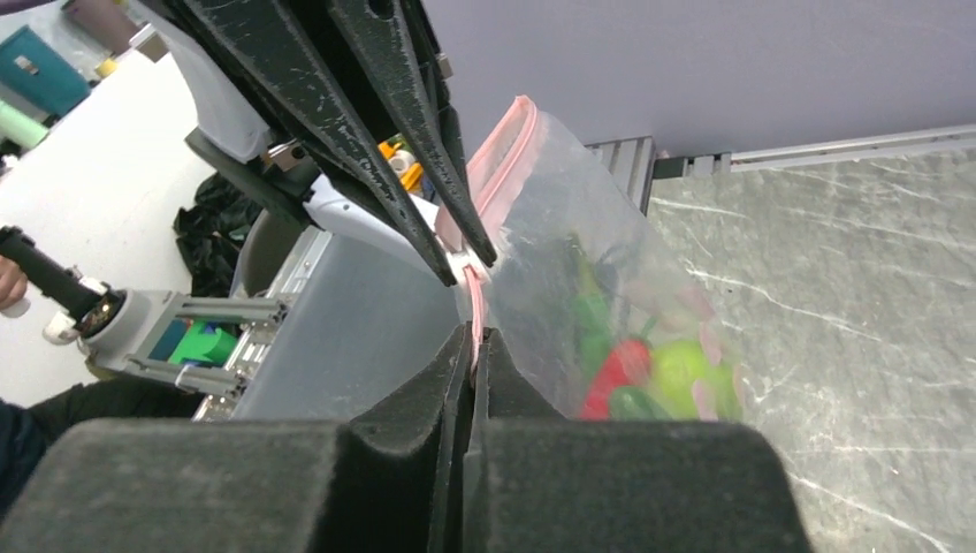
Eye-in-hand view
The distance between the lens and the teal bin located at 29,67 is 1.955 m.
